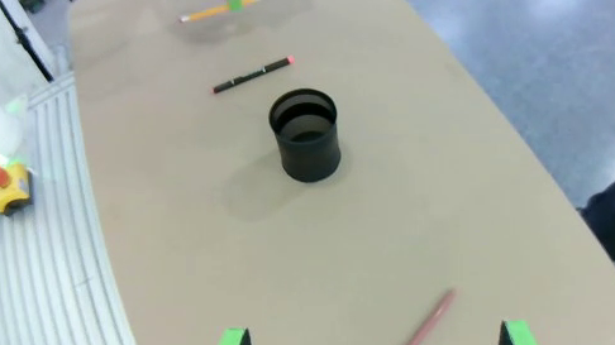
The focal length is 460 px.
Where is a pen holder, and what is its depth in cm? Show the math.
Position in the image: (305, 113)
Edges: (300, 90), (308, 181)
Size in the image = sqrt((308 - 300)^2 + (181 - 90)^2) = 91 px
Actual size ≈ 11.9 cm
Distance = focal length * actual size / size in the image = 460 * 11.9 / 91 = 60.2 cm
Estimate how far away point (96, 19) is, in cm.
75.9
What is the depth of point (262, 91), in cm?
67.6
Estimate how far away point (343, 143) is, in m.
0.637
